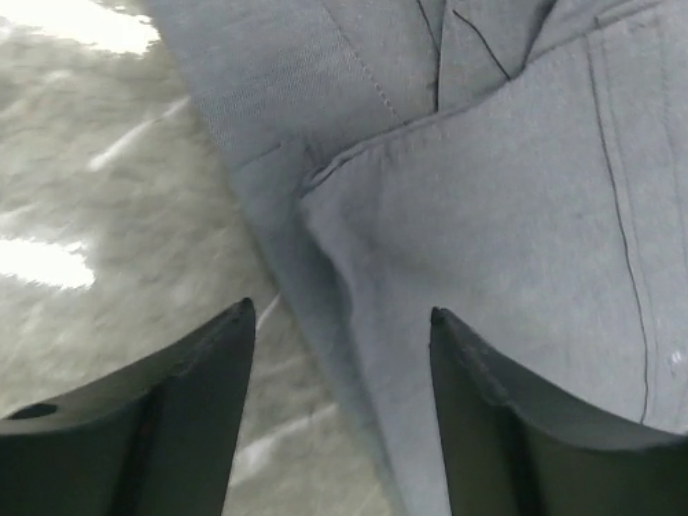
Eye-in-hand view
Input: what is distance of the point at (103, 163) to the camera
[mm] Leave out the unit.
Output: 176
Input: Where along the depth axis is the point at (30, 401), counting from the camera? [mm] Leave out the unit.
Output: 193
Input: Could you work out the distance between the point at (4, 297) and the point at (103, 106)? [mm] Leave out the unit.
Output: 71
